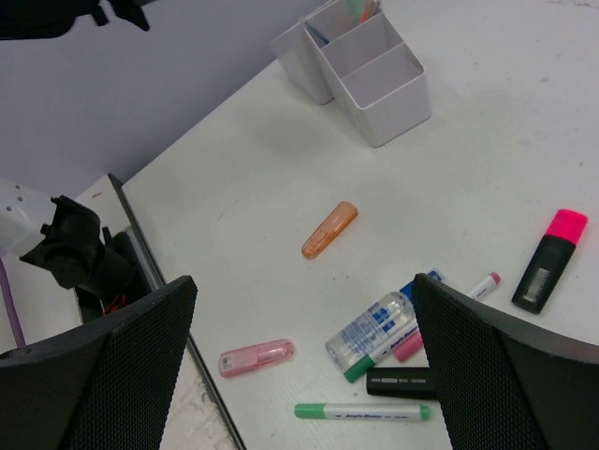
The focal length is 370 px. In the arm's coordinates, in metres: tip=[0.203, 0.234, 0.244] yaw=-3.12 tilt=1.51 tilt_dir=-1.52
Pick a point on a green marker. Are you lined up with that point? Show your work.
Green marker: at (364, 411)
Going straight down, the gripper lands at: (405, 391)
Offset right in the image ≈ -0.038 m
Offset up in the image ≈ -0.012 m
Image right, in the arm's axes = (cos(yaw), sin(yaw)) = (cos(-3.12), sin(-3.12)) = (-1.000, -0.022)
Image up, in the arm's axes = (-sin(yaw), cos(yaw)) = (0.022, -1.000)
Move = offset right × image right + offset up × image up = -0.038 × (-1.000, -0.022) + (-0.012) × (0.022, -1.000) = (0.038, 0.013) m
New position = tip + move = (0.203, 0.234) + (0.038, 0.013) = (0.241, 0.247) m
Distance to move = √(0.038² + 0.013²) = 0.040 m
Lined up (within 0.02 m)? 0.040 ≥ 0.02, so no
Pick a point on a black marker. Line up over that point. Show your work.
Black marker: at (401, 381)
Going straight down, the gripper lands at: (405, 391)
Offset right in the image ≈ -0.002 m
Offset up in the image ≈ 0.008 m
Image right, in the arm's axes = (cos(yaw), sin(yaw)) = (cos(-3.12), sin(-3.12)) = (-1.000, -0.022)
Image up, in the arm's axes = (-sin(yaw), cos(yaw)) = (0.022, -1.000)
Move = offset right × image right + offset up × image up = -0.002 × (-1.000, -0.022) + 0.008 × (0.022, -1.000) = (0.002, -0.008) m
New position = tip + move = (0.203, 0.234) + (0.002, -0.008) = (0.205, 0.226) m
Distance to move = √(0.002² + (-0.008)²) = 0.008 m
Already lined up (within 0.02 m)? 0.008 < 0.02, so yes
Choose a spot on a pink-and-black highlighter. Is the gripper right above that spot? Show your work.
Pink-and-black highlighter: at (551, 260)
Going straight down, the gripper lands at: (405, 391)
Offset right in the image ≈ 0.144 m
Offset up in the image ≈ 0.096 m
Image right, in the arm's axes = (cos(yaw), sin(yaw)) = (cos(-3.12), sin(-3.12)) = (-1.000, -0.022)
Image up, in the arm's axes = (-sin(yaw), cos(yaw)) = (0.022, -1.000)
Move = offset right × image right + offset up × image up = 0.144 × (-1.000, -0.022) + 0.096 × (0.022, -1.000) = (-0.142, -0.099) m
New position = tip + move = (0.203, 0.234) + (-0.142, -0.099) = (0.061, 0.135) m
Distance to move = √((-0.142)² + (-0.099)²) = 0.173 m
Lined up (within 0.02 m)? 0.173 ≥ 0.02, so no
